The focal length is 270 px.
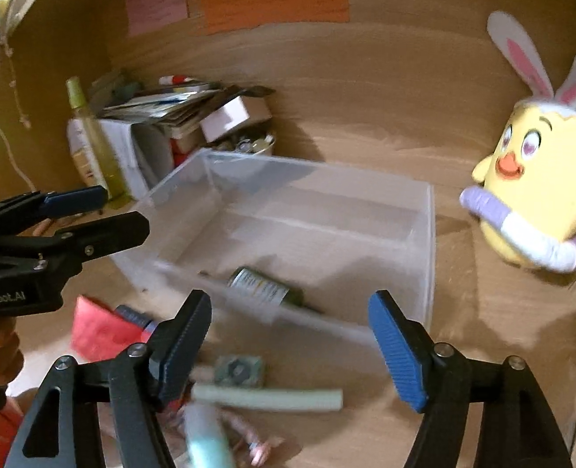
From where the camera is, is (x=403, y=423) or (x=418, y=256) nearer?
(x=403, y=423)

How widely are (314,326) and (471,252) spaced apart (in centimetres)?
21.9

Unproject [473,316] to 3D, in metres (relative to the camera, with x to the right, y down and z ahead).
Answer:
(0.169, 0.077, 0.201)

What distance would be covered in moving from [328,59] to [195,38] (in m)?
0.213

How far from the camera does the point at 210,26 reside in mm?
304

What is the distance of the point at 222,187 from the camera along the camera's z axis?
0.332m

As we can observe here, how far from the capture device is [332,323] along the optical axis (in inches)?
5.55

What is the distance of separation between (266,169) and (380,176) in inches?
4.66

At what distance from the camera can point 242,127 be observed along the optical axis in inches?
13.62

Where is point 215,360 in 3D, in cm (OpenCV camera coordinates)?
(-5.9, 10.3, 20.2)

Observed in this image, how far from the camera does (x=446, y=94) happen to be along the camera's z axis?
0.262 m

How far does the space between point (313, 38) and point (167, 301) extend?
0.349m

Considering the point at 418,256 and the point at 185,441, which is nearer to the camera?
the point at 185,441

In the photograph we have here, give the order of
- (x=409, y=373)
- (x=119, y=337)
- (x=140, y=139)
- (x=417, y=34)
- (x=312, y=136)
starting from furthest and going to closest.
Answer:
1. (x=312, y=136)
2. (x=140, y=139)
3. (x=417, y=34)
4. (x=119, y=337)
5. (x=409, y=373)

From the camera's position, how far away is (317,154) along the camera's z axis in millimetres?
394

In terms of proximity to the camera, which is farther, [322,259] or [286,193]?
[286,193]

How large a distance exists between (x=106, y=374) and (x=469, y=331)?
25.5 centimetres

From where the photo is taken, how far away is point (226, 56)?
0.333m

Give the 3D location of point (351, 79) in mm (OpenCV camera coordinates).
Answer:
(81, -196, 301)

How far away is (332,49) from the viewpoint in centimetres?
28.2

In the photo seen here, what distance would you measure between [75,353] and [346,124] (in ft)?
1.416

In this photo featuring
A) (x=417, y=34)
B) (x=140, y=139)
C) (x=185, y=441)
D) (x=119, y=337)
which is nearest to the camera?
(x=185, y=441)

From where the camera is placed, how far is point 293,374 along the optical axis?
0.623ft
